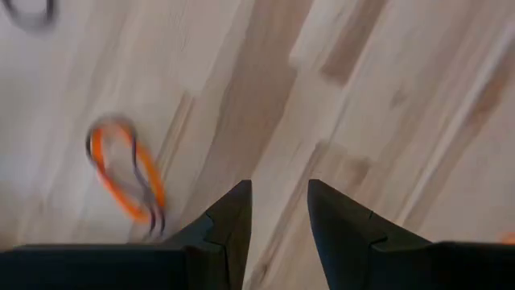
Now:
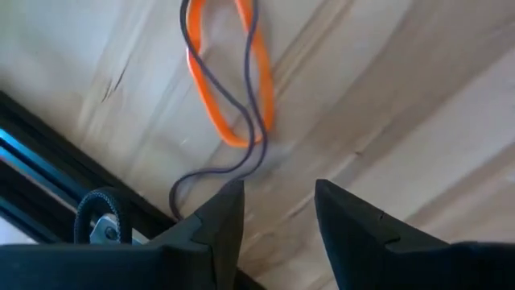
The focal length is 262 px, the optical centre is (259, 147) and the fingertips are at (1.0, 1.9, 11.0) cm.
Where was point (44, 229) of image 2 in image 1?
out of view
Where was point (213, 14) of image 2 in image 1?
[109, 141]
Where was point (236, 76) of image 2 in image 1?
[130, 174]
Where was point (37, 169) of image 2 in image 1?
out of view
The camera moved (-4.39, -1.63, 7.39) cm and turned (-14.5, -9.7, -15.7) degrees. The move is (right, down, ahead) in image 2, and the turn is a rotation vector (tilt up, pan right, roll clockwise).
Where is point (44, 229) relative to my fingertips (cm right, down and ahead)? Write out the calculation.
Same point in image 1: out of view, so can't triangulate
Depth by eye ≈ 16.7 cm
Right of the camera ≈ -13.9 cm
Down from the camera ≈ 5.4 cm
From the fingertips = (right, down, depth) - fingertips = (-13.9, 5.4, 16.7) - (1.0, 1.9, 11.0) = (-14.9, 3.5, 5.7) cm
Is that point where the fingertips would close? no
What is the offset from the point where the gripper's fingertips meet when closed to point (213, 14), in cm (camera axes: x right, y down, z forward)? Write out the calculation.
Same point in image 1: (109, 141)
Lens distortion: small
Without the rotation = (109, 141) rotated by (14.5, 9.7, 15.7) degrees = (172, 42)
Parallax in x = 172 - 213 = -41 px
Pixels from centre = 172 - 259 = -87 px
Depth = (focal length * move right - pixels from centre * move ahead) / parallax = (262 * (-4.39) - (-87) * 7.39) / (-41) = (-1150.18 - (-642.93)) / (-41) = -507.25 / (-41) = 12.4 cm
Right of the camera = (x - centre x) * depth / focal length = (213 - 259) * 12.4 / 262 = -2.2 cm
Down from the camera = (y - centre y) * depth / focal length = (14 - 147) * 12.4 / 262 = -6.3 cm
From the fingertips = (right, down, depth) - fingertips = (-2.2, -6.3, 12.4) - (1.0, 1.9, 11.0) = (-3.2, -8.2, 1.4) cm
Is that point where the fingertips would close? no
